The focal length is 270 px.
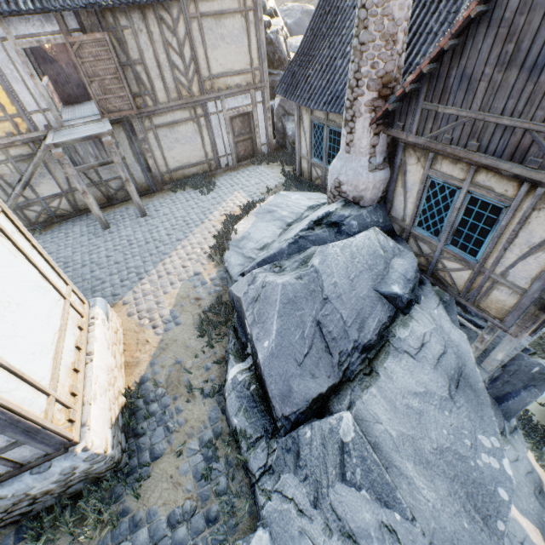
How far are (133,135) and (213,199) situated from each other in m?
3.75

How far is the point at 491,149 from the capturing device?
4426 millimetres

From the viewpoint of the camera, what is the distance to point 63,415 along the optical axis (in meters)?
3.88

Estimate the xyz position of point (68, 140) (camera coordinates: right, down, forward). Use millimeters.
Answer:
(-6093, -3930, 8141)

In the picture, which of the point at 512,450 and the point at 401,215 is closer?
the point at 401,215

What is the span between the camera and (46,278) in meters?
4.71

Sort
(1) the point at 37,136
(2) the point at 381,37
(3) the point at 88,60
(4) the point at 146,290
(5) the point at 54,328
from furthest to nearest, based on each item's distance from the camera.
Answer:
(1) the point at 37,136
(3) the point at 88,60
(4) the point at 146,290
(2) the point at 381,37
(5) the point at 54,328

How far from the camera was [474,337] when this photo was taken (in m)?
8.85

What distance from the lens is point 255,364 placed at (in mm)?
5172

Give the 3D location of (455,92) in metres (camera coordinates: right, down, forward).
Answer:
(3.06, -3.01, 4.56)

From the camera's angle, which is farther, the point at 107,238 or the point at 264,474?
the point at 107,238

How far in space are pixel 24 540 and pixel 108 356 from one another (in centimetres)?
267

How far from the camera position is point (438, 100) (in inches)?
190

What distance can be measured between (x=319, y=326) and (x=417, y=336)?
2.13 metres

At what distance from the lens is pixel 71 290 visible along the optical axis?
5.41 metres

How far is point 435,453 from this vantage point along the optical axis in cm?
413

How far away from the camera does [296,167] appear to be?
37.5 feet

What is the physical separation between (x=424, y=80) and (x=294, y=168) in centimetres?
791

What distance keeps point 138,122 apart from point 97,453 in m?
10.7

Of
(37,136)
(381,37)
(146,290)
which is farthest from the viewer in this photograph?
(37,136)

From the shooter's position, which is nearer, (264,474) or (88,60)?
(264,474)

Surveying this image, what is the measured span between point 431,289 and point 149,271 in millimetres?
7636

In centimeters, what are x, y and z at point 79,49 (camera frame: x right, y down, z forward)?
(-591, -682, 835)
